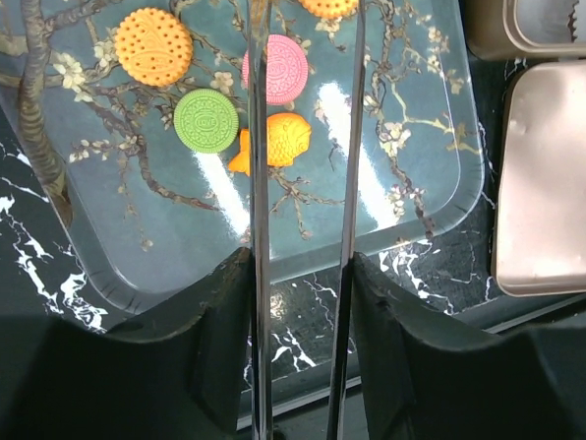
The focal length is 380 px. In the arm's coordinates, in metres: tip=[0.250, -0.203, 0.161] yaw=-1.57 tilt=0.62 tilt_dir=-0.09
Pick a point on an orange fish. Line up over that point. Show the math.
Orange fish: at (289, 130)
Where the gripper would land: (294, 185)
Gap right in the picture ≈ -0.004 m
Gap up in the picture ≈ 0.041 m
Picture right, in the arm's axes = (cos(yaw), sin(yaw)) = (cos(-1.57), sin(-1.57)) = (0.001, -1.000)
Picture up, in the arm's axes = (-sin(yaw), cos(yaw)) = (1.000, 0.001)
Move = gap right × picture right + gap up × picture up = -0.004 × (0.001, -1.000) + 0.041 × (1.000, 0.001) = (0.041, 0.004) m
New position = tip + move = (0.250, -0.203) + (0.041, 0.004) = (0.291, -0.199) m
Length of the move = √(0.041² + 0.004²) = 0.041 m
Lined up already (within 0.02 m)? 0.041 ≥ 0.02, so no
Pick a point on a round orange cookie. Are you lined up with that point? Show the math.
Round orange cookie: at (153, 41)
Where the gripper would land: (294, 185)
Gap right in the picture ≈ -0.092 m
Gap up in the picture ≈ 0.096 m
Picture right, in the arm's axes = (cos(yaw), sin(yaw)) = (cos(-1.57), sin(-1.57)) = (0.001, -1.000)
Picture up, in the arm's axes = (-sin(yaw), cos(yaw)) = (1.000, 0.001)
Move = gap right × picture right + gap up × picture up = -0.092 × (0.001, -1.000) + 0.096 × (1.000, 0.001) = (0.096, 0.092) m
New position = tip + move = (0.250, -0.203) + (0.096, 0.092) = (0.346, -0.111) m
Length of the move = √(0.096² + 0.092²) = 0.133 m
Lined up (within 0.02 m)? 0.133 ≥ 0.02, so no
